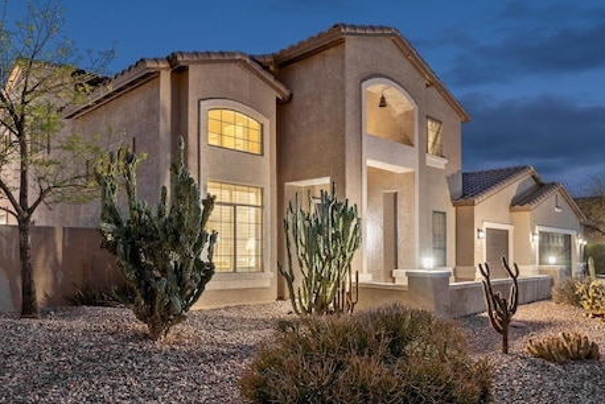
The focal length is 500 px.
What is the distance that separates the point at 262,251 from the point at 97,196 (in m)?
4.61

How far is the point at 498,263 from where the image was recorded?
63.4 ft

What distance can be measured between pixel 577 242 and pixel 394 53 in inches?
617

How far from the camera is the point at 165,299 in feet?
24.3

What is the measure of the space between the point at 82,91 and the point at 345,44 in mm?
7122

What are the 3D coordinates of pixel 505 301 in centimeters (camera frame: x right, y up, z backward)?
(333, -164, -812)

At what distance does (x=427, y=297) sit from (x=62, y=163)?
7.66 metres

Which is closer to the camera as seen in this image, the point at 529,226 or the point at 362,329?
the point at 362,329

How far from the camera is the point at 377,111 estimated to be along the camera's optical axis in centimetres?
1707

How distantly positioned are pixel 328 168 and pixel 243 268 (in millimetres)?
3515

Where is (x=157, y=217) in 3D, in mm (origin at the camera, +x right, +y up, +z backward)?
(-2185, -235, -7691)

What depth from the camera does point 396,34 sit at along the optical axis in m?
15.2

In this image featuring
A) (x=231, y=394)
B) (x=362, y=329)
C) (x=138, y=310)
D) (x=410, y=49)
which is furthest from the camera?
(x=410, y=49)

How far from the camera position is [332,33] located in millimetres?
13772

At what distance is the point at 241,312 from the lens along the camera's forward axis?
37.5ft

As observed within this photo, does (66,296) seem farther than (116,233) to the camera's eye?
Yes

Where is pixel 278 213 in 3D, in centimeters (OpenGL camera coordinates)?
(-69, -33, -1434)

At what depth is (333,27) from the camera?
1368cm

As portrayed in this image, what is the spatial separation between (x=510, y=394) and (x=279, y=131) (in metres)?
10.4

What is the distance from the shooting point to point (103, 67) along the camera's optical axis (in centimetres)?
1022

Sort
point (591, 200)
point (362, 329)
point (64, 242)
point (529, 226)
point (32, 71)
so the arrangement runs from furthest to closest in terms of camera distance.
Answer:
1. point (591, 200)
2. point (529, 226)
3. point (64, 242)
4. point (32, 71)
5. point (362, 329)

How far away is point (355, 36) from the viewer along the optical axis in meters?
14.2

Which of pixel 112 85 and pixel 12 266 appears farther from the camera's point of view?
pixel 112 85
